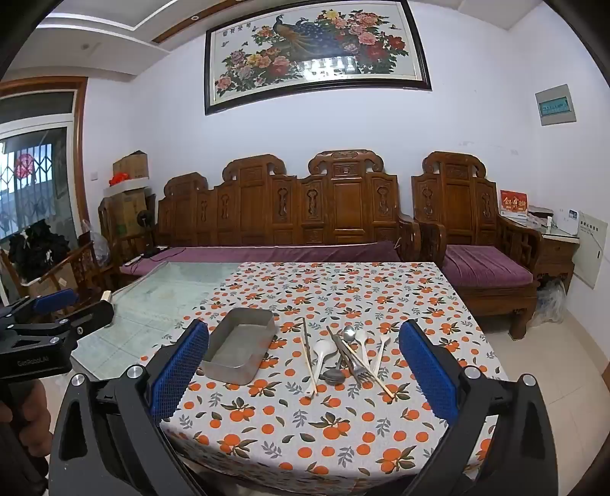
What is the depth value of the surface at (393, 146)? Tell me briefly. Looks like 1.43 m.
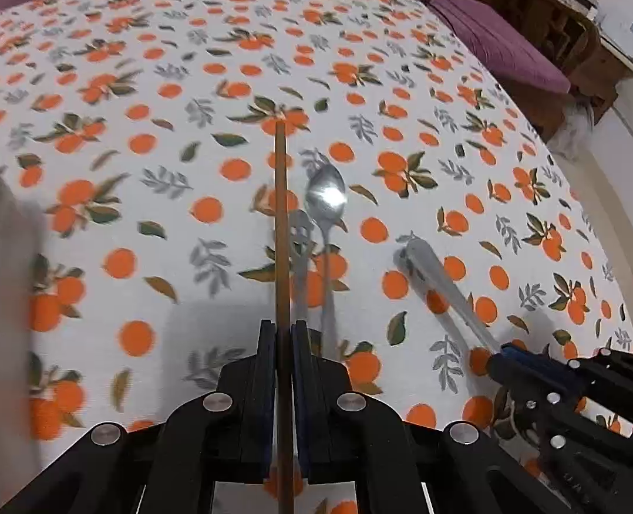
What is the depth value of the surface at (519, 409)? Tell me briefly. Looks like 0.16 m.
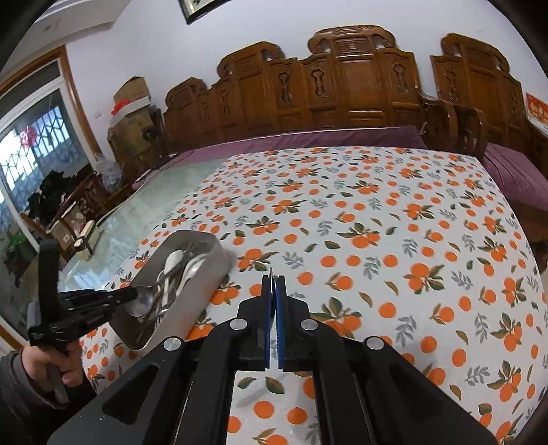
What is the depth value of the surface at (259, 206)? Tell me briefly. Looks like 0.44 m.
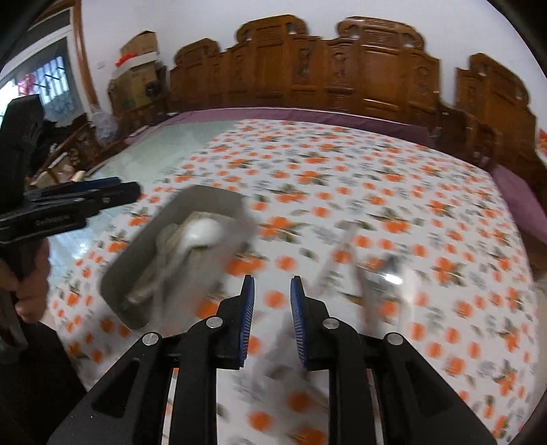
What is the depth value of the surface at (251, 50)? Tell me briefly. Looks like 1.04 m.
